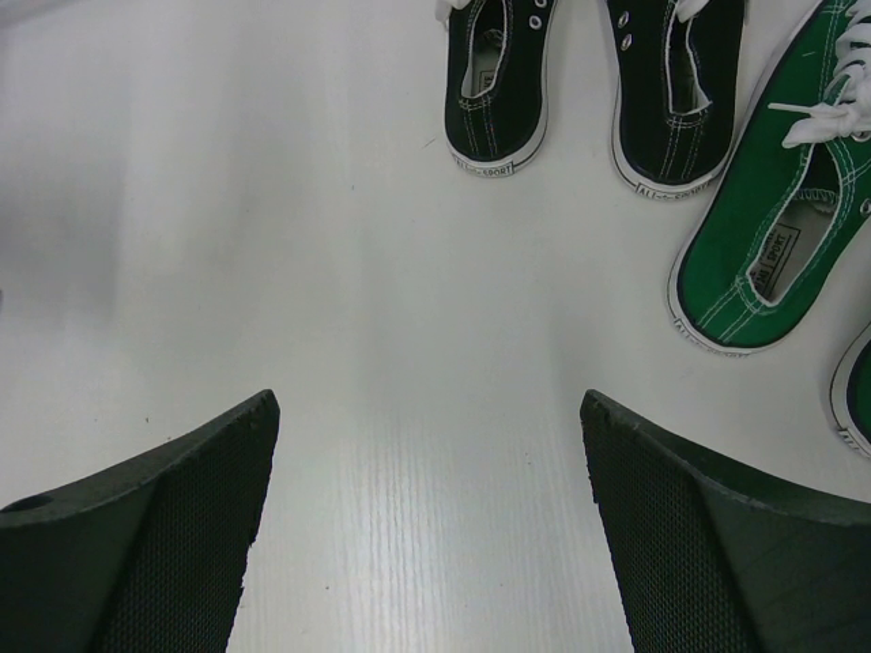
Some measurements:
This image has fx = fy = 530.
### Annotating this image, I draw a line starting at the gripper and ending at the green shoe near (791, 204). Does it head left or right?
right

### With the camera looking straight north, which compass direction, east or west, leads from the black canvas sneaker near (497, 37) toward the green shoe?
east

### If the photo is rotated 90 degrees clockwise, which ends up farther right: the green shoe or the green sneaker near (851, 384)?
the green shoe

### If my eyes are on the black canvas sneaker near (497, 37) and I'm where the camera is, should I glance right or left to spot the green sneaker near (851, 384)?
right

